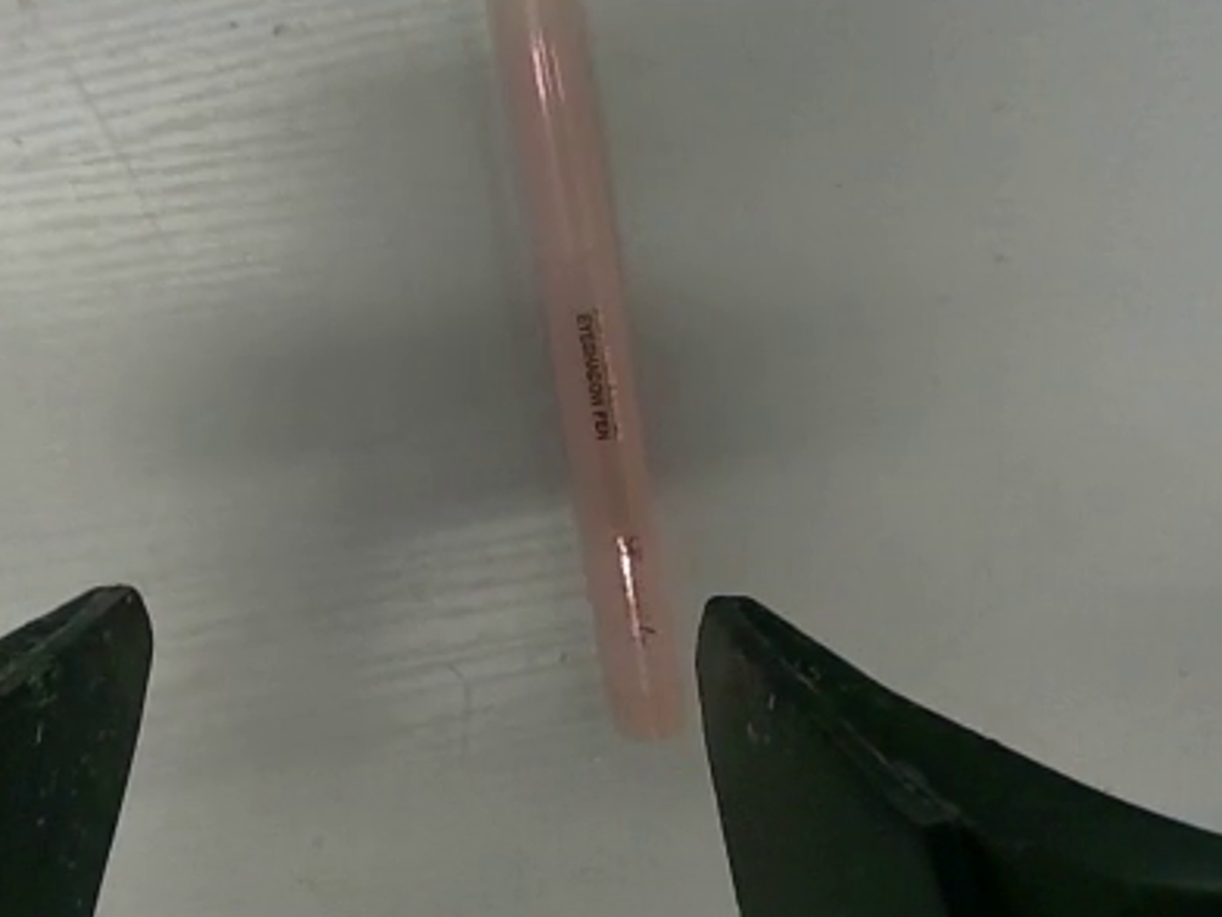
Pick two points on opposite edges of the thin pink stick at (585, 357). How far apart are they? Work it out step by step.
Actual span ≈ 1.4 cm
Edges: (552, 363), (632, 349)
Span in the image = √((632 - 552)² + (363 - 349)²) = 81 px
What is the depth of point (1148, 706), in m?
0.235
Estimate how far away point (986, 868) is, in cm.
6.8
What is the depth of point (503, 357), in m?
0.207
